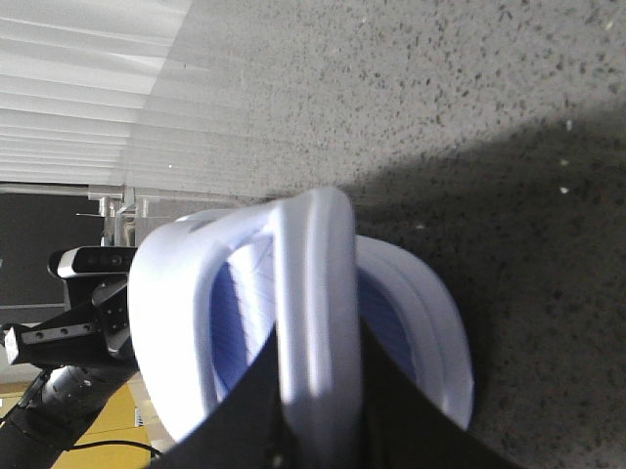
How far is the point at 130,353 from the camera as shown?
1.162 ft

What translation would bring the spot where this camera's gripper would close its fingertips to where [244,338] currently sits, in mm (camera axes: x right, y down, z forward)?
(-27, 11, 62)

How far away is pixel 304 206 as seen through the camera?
9.7 cm

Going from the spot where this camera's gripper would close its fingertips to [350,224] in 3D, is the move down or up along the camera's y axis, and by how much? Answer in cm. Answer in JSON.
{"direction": "up", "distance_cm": 3.2}

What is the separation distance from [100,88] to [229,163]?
0.551m

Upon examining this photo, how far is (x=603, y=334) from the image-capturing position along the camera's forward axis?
124 mm

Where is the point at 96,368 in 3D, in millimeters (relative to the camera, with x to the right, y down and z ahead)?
(-173, 118, 392)

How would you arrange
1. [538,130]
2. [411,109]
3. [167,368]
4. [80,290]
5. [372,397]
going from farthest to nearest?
[80,290]
[411,109]
[167,368]
[538,130]
[372,397]

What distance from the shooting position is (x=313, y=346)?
8.3 centimetres

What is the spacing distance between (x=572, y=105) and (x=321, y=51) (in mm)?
168

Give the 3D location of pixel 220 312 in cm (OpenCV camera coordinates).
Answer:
(-3.4, 3.3, 18.1)

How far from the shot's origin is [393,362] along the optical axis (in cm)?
8.8

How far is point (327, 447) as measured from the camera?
0.248ft

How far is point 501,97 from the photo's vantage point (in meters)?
0.156

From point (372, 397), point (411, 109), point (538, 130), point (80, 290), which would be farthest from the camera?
point (80, 290)

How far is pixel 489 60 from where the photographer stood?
16.2 centimetres

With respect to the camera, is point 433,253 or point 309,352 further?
point 433,253

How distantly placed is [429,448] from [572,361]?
0.087m

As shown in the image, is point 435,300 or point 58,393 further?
point 58,393

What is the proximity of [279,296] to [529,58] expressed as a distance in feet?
0.370

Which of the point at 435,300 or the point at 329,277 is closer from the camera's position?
the point at 329,277

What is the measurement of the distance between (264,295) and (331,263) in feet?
0.278

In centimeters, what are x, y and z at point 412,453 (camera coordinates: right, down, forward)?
(1.3, 3.0, 6.3)

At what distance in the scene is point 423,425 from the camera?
71 mm

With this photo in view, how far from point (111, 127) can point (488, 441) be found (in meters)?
1.026

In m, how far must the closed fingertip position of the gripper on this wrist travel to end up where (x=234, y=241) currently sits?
0.042

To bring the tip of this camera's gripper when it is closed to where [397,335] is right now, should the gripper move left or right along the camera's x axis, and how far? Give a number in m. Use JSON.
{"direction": "right", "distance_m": 0.026}
